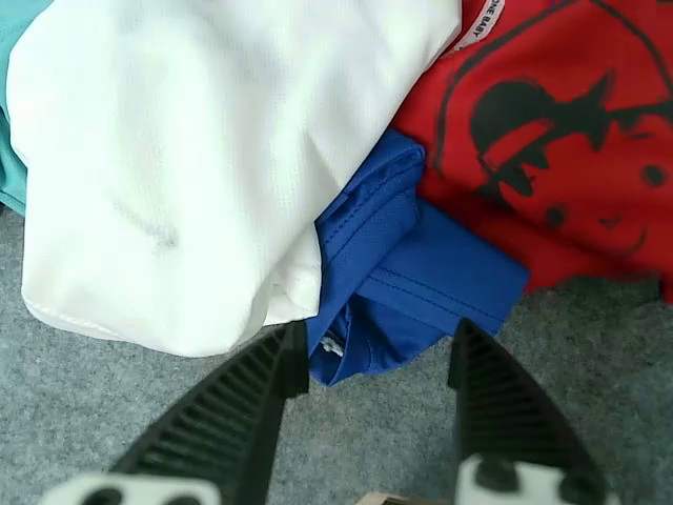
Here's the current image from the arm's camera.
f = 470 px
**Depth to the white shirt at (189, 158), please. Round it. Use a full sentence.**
The white shirt at (189, 158) has a depth from the camera of 18 cm.

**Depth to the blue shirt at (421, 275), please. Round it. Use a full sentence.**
The blue shirt at (421, 275) has a depth from the camera of 22 cm.

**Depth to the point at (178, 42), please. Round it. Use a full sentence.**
The point at (178, 42) has a depth from the camera of 19 cm.

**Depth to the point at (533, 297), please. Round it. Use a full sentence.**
The point at (533, 297) has a depth from the camera of 25 cm.

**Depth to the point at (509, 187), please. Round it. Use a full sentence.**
The point at (509, 187) has a depth from the camera of 21 cm.

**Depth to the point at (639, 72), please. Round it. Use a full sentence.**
The point at (639, 72) has a depth from the camera of 19 cm.

